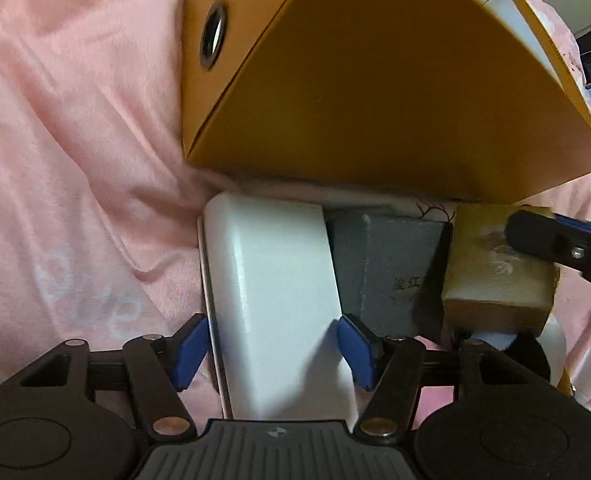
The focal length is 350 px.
- What's the depth to the surface at <301, 204>?
- ~16.7 centimeters
- What's the depth to the surface at <463, 263>?
- ~15.7 centimeters
- What's the depth to the surface at <482, 128>?
- ~13.8 centimeters
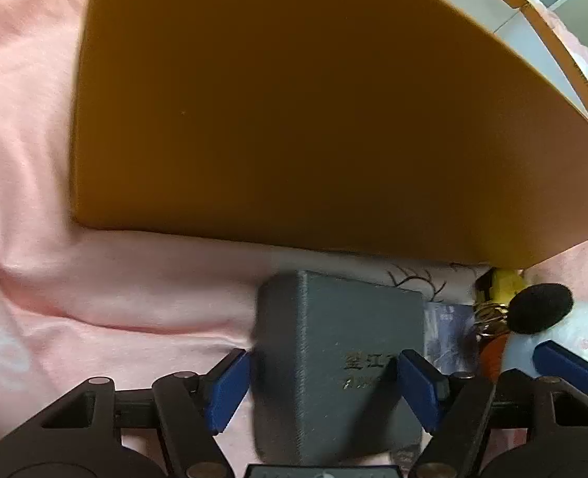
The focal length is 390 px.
- What's the depth to the surface at <203, 464>?
- ~6.1 centimeters
- What's the depth to the surface at <235, 83>?
- ~8.0 centimeters
- What's the depth to the surface at <530, 139>?
- ~10.7 centimeters
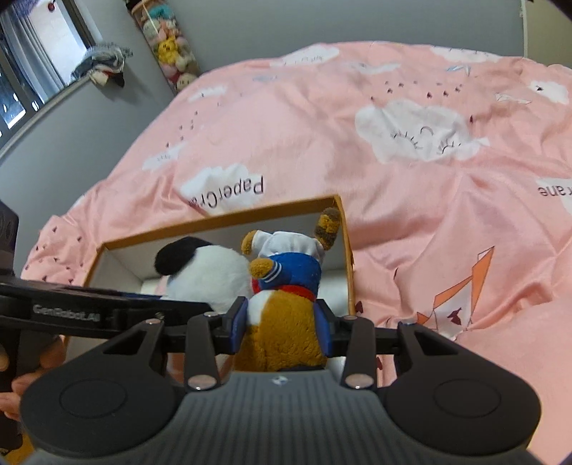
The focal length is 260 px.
- What's the depth to the surface at <351, 177>?
- ~31.7 centimeters
- What's the depth to the surface at <370, 330>?
- ~8.5 centimeters
- What's the depth to the surface at <235, 133>?
- ~41.3 centimeters
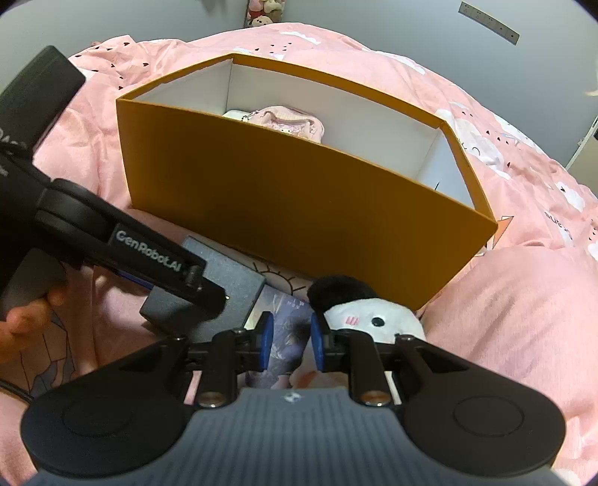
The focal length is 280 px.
- What's the depth to the surface at <438, 230>?
- ~17.2 centimeters
- What's the depth to the surface at <269, 155>?
- ~16.8 centimeters
- What's the depth to the surface at <329, 85>?
- ~30.5 centimeters
